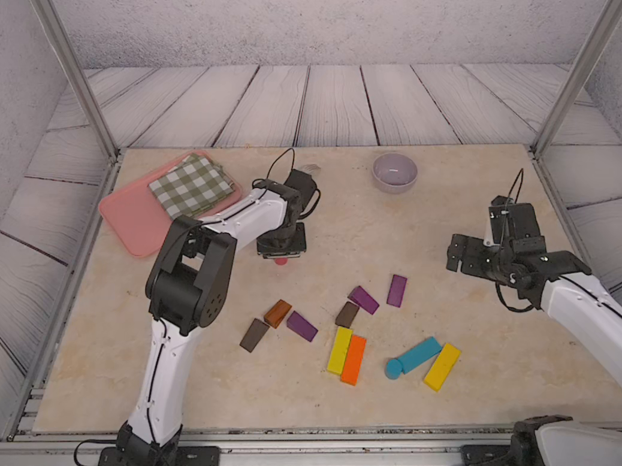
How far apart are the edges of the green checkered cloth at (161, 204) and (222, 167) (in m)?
0.179
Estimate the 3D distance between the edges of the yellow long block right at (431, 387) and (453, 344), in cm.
9.2
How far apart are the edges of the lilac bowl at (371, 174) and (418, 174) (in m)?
0.117
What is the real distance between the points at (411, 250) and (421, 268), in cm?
6.4
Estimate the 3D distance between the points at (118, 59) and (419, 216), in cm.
80.8
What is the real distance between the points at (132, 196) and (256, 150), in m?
0.343
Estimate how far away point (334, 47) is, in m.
1.046
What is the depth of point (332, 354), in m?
0.864
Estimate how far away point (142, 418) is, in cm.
63.4
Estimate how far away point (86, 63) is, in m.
1.067
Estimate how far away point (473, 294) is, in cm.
96.1
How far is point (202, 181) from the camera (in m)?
1.152
